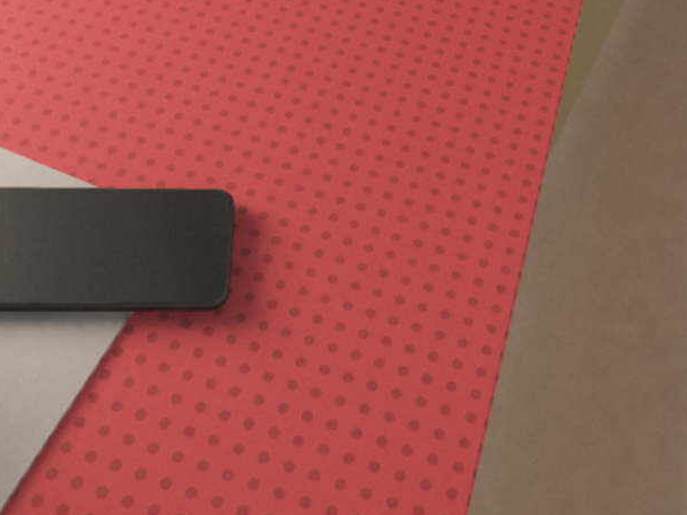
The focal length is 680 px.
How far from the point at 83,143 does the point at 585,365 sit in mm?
500

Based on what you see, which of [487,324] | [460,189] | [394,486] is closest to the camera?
[394,486]

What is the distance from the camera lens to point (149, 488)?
0.300 metres

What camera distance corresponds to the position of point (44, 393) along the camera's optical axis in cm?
31.6

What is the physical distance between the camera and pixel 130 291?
13.20 inches

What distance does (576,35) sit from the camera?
176.2 centimetres

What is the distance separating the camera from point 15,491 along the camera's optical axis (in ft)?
0.973

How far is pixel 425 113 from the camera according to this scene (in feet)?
1.365

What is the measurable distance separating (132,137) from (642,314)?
0.408 meters

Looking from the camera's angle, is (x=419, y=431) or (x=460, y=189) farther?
(x=460, y=189)

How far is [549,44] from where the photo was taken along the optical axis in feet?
1.481

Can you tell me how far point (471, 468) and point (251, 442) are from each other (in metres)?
0.101

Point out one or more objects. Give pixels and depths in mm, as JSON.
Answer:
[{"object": "phone", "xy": [84, 250], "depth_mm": 346}]

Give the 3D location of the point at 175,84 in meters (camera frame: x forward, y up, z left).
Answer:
(0.418, 0.106, 0.102)

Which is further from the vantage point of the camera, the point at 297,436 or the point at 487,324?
the point at 487,324

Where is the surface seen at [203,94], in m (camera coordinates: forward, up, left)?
(0.415, 0.099, 0.085)

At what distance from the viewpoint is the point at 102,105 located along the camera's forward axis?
1.335 feet

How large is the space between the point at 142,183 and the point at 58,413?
0.133 m
